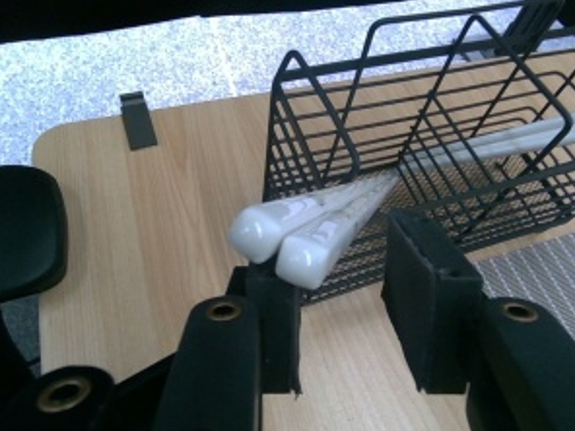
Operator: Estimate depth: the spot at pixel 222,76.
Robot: about 126.7 centimeters
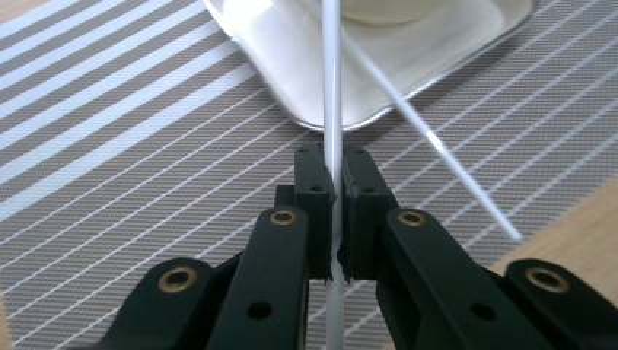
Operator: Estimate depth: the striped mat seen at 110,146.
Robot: about 17.7 centimeters
